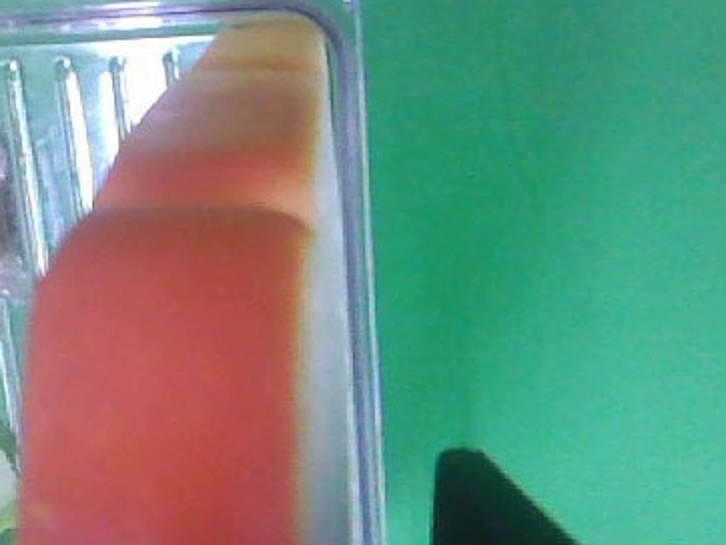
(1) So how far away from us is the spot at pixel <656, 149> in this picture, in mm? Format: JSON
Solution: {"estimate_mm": 198}
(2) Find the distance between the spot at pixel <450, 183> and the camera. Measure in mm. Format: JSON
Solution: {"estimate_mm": 202}
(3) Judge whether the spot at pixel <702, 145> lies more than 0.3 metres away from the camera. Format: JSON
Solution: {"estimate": false}
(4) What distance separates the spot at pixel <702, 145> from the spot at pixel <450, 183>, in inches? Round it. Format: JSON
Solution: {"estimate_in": 2}
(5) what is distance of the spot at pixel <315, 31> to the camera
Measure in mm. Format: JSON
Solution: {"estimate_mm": 191}
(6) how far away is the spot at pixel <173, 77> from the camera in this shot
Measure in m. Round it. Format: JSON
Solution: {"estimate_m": 0.20}
